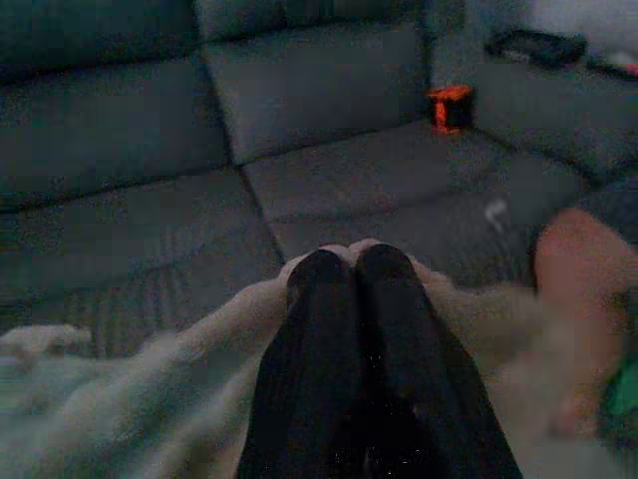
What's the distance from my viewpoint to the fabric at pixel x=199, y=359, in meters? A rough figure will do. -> 0.09 m
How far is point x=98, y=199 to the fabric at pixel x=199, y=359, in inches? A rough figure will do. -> 34 in
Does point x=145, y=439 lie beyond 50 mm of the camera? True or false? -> true
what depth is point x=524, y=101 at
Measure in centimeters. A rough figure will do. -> 83 cm
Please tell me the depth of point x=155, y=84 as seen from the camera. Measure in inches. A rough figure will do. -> 34 in
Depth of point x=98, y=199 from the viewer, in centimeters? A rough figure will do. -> 84 cm
